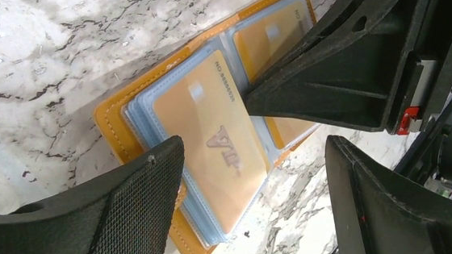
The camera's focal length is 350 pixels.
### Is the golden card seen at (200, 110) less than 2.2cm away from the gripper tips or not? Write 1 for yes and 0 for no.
0

